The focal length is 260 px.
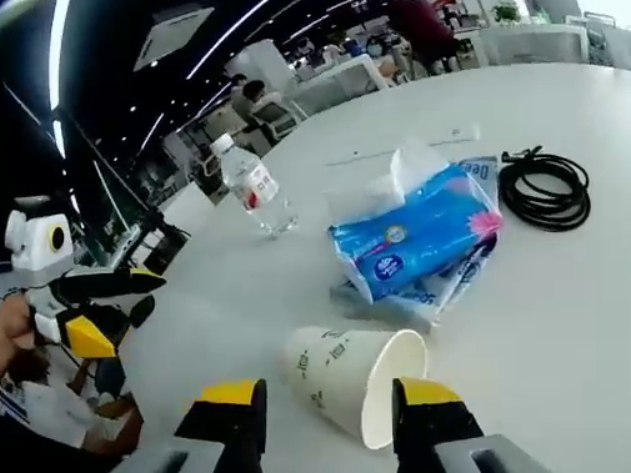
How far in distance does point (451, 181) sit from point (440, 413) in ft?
0.624

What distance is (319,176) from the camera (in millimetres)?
538

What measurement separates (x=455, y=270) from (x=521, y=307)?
6.5cm

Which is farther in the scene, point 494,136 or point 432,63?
point 432,63

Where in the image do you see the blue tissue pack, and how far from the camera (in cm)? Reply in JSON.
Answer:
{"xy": [416, 236], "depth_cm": 20.6}

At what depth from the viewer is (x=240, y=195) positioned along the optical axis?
37.8 centimetres

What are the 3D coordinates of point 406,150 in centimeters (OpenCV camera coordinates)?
(8.1, -7.9, 22.1)

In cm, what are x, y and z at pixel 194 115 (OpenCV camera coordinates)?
(-246.6, -254.1, 463.8)

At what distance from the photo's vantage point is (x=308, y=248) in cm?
36.6

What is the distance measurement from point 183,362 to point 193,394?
0.075 metres

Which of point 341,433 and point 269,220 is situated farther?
point 269,220

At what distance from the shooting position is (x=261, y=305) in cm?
32.9

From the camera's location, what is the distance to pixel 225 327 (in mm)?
337

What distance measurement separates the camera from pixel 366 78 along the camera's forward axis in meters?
0.953

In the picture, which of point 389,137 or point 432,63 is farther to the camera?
point 432,63

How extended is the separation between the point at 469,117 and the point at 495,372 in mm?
453

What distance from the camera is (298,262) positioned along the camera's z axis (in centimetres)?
35.4

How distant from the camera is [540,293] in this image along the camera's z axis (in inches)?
5.86

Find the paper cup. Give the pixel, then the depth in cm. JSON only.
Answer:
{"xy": [354, 380], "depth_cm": 12.4}

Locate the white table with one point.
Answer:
[602, 333]
